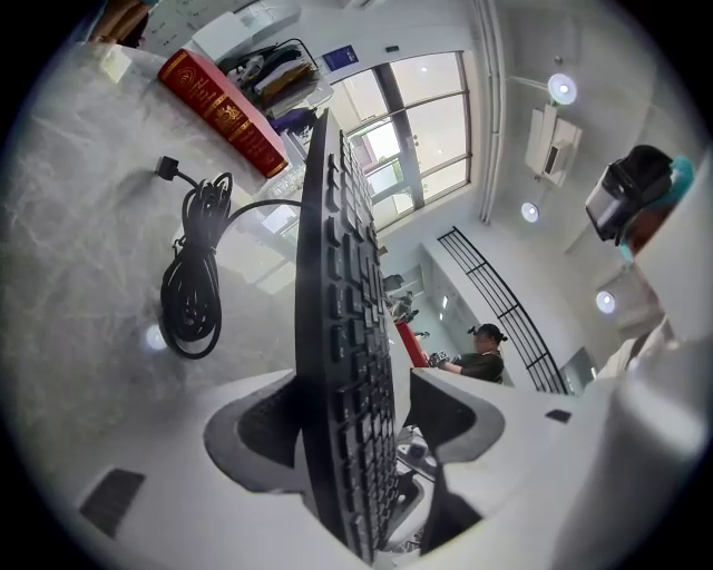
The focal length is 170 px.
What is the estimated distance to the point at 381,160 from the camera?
3.117m

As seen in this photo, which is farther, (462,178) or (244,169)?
(462,178)

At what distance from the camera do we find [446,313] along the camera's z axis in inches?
264.51

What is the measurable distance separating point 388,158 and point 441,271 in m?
3.385

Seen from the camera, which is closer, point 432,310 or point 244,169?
point 244,169

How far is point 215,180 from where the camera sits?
0.452ft

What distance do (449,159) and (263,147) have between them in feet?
16.827

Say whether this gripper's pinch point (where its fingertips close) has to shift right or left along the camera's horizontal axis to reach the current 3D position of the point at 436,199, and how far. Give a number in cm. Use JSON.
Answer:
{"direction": "right", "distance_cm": 221.2}

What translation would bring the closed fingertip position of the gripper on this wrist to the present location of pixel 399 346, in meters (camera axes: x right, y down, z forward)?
(0.162, 0.196, 0.572)

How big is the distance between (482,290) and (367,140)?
183.08 inches

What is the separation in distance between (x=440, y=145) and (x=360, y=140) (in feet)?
6.690

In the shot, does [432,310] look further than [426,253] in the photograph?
Yes

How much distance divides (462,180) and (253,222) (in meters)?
6.009

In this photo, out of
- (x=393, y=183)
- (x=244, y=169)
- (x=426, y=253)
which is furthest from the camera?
(x=426, y=253)

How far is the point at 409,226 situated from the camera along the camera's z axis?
14.916ft

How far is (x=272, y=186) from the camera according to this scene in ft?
0.957

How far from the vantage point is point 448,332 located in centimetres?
680.0

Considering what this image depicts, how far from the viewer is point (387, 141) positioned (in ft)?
9.210

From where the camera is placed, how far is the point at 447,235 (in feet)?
16.828

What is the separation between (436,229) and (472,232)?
1.295 meters

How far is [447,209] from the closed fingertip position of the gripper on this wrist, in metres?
5.590

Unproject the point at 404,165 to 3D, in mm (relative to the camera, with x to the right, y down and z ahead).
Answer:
(1041, -2796, 3277)

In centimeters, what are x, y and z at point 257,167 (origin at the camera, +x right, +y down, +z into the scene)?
(-19.1, -22.8, 25.1)

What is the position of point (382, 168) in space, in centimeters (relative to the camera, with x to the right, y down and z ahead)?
(51.8, -263.2, 324.7)

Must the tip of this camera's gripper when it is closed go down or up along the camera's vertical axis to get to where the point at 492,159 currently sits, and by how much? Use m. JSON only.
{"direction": "up", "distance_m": 3.335}

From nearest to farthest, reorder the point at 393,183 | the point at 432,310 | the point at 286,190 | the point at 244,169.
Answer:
the point at 244,169, the point at 286,190, the point at 393,183, the point at 432,310

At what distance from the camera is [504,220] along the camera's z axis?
14.661ft
